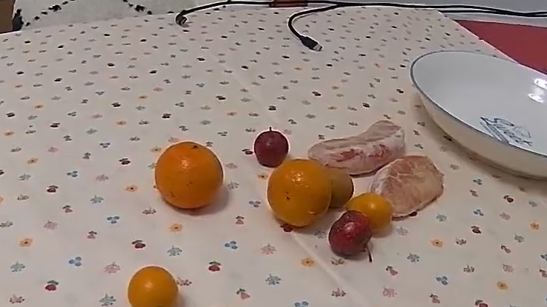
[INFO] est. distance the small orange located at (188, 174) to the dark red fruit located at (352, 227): 10.0 centimetres
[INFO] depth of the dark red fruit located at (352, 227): 30.7 centimetres
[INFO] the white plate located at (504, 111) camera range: 48.8 centimetres
